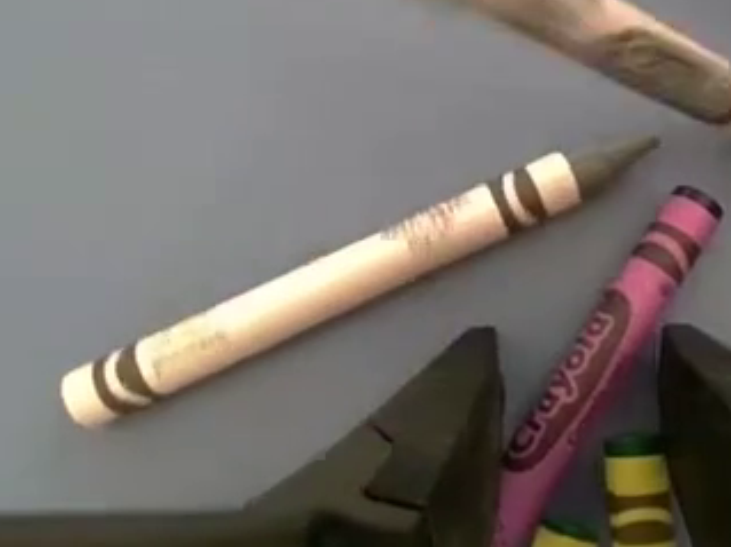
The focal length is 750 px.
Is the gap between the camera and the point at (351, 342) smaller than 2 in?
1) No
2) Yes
1)
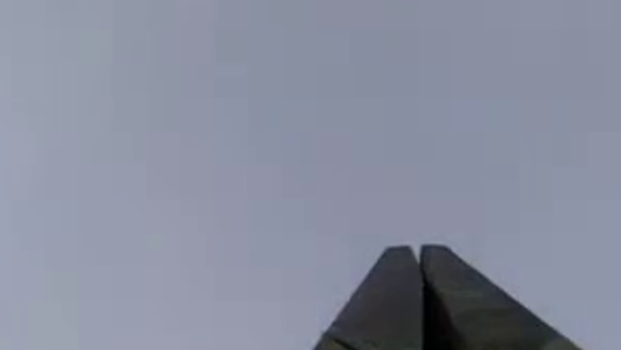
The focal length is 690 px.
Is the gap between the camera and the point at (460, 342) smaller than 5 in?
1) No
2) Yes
2)
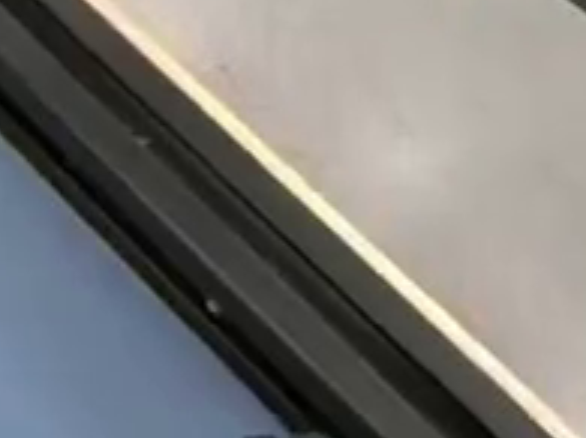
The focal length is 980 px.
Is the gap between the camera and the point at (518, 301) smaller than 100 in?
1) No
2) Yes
2)
